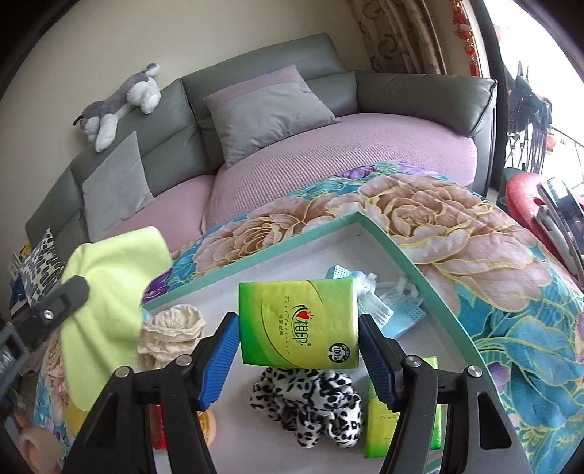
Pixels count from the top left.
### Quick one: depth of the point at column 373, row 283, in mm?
168 millimeters

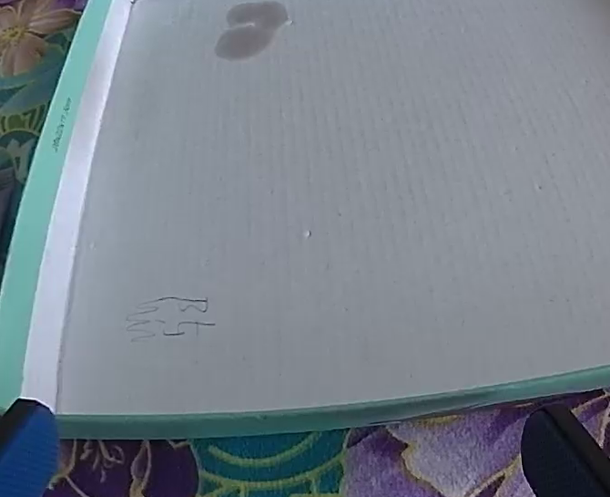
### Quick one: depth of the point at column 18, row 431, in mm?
89 millimeters

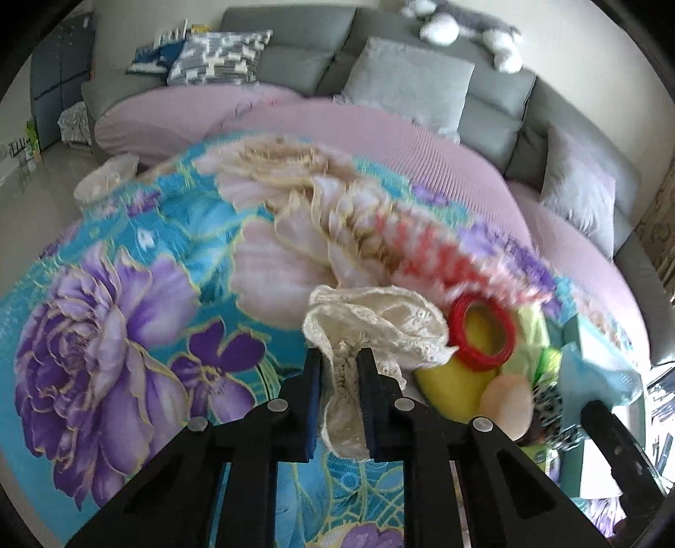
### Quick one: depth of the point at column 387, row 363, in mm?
112 millimeters

